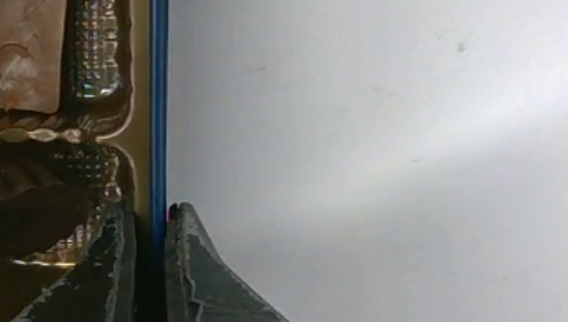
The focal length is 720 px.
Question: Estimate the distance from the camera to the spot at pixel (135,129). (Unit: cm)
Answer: 12.5 centimetres

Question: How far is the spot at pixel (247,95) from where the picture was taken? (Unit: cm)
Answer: 19.8 centimetres

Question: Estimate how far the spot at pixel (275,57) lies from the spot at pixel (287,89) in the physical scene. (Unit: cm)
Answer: 0.9 centimetres

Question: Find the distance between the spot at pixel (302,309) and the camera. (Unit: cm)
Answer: 20.9 centimetres

